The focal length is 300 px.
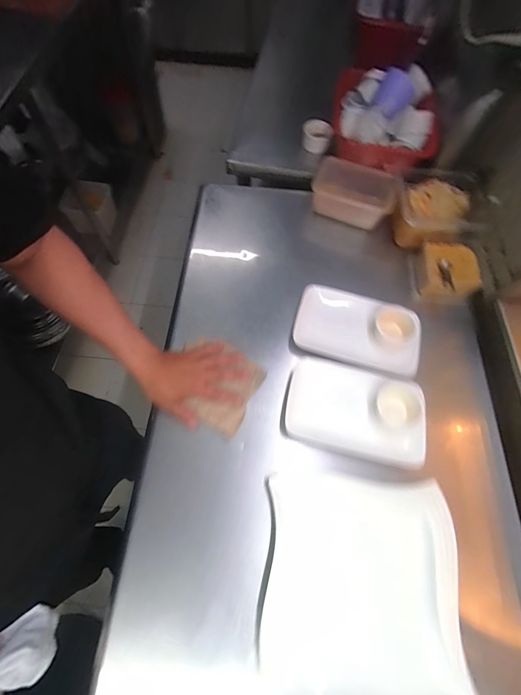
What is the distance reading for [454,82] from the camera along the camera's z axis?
26.65 inches

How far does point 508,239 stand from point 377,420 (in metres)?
0.401

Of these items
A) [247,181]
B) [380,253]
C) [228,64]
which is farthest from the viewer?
[228,64]

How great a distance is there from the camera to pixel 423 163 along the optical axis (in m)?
0.640

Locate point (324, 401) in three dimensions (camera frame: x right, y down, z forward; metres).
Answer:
(0.106, 0.092, 0.511)

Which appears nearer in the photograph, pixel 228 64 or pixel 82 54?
pixel 82 54

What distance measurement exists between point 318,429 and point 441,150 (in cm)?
59.3

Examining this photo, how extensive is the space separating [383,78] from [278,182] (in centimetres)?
31.3

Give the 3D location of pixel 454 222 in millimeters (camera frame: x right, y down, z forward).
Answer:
(370, -239, 600)

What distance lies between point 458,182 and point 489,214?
13.2 centimetres

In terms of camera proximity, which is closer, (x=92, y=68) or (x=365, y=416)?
(x=365, y=416)

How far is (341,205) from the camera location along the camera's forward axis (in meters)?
0.654

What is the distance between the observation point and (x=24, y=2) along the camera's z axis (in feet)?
3.956

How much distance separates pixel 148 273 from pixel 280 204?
100.7 centimetres

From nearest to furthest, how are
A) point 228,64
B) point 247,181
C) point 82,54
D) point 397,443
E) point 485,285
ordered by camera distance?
1. point 397,443
2. point 485,285
3. point 247,181
4. point 82,54
5. point 228,64

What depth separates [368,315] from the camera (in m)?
0.575

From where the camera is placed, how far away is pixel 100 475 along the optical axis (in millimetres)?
637

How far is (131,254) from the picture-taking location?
151.2 centimetres

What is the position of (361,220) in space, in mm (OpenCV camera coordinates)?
(212, -269, 662)

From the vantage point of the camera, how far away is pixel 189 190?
5.641ft

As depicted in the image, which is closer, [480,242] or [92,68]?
[480,242]

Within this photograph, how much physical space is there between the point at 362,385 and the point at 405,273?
26.6 centimetres

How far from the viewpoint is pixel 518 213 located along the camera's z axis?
54.0 centimetres
